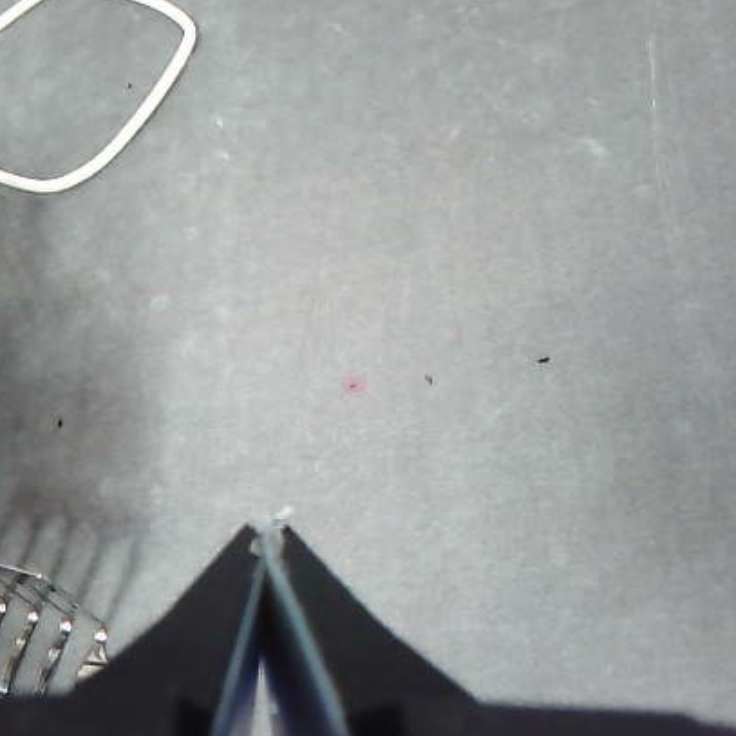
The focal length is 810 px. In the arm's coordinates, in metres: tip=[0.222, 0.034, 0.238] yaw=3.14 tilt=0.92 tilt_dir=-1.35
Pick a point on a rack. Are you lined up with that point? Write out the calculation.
Rack: pixel (4, 622)
Where the gripper would land if lowered vertically: (436, 721)
Offset right in the image ≈ -0.200 m
Offset up in the image ≈ 0.049 m
Image right, in the arm's axes = (cos(yaw), sin(yaw)) = (cos(3.14), sin(3.14)) = (-1.000, 0.002)
Image up, in the arm's axes = (-sin(yaw), cos(yaw)) = (-0.002, -1.000)
Move = offset right × image right + offset up × image up = -0.200 × (-1.000, 0.002) + 0.049 × (-0.002, -1.000) = (0.200, -0.049) m
Goal = tip + move = (0.222, 0.034) + (0.200, -0.049) = (0.422, -0.015) m
Distance to move = √(0.200² + (-0.049)²) = 0.206 m
Lined up (within 0.02 m)? 0.206 ≥ 0.02, so no
